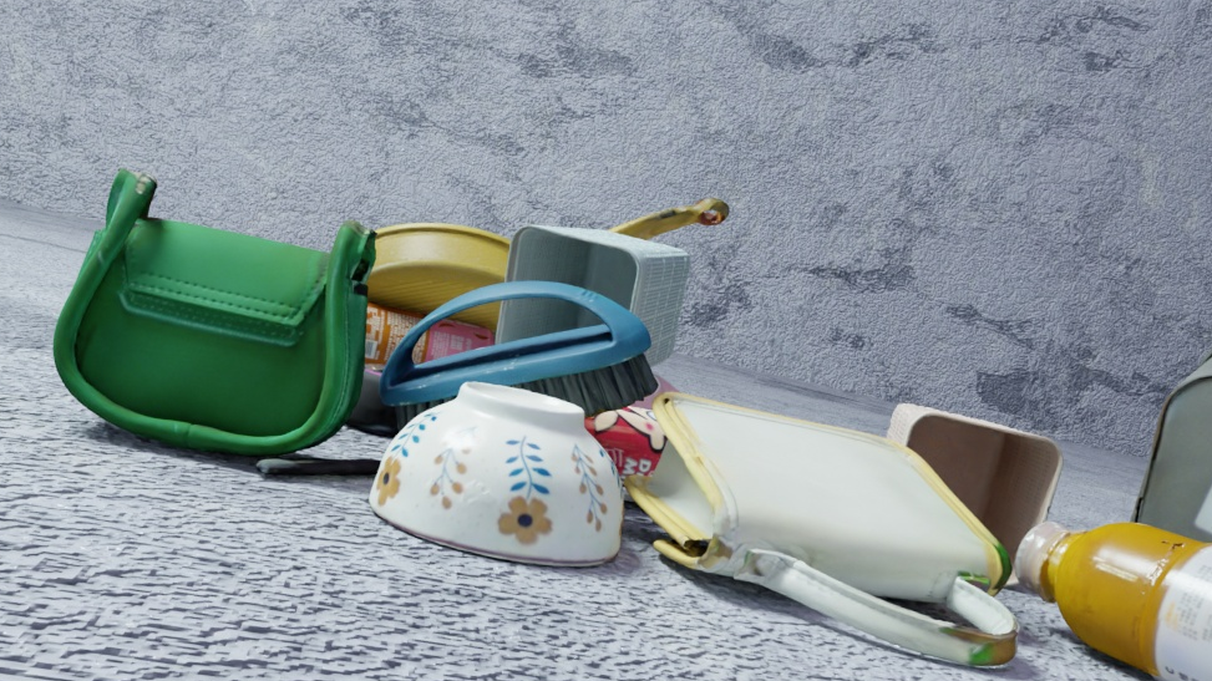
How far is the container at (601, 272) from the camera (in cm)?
75.5
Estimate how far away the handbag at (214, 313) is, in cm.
53.2
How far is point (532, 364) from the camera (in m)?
0.541
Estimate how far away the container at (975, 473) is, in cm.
70.9
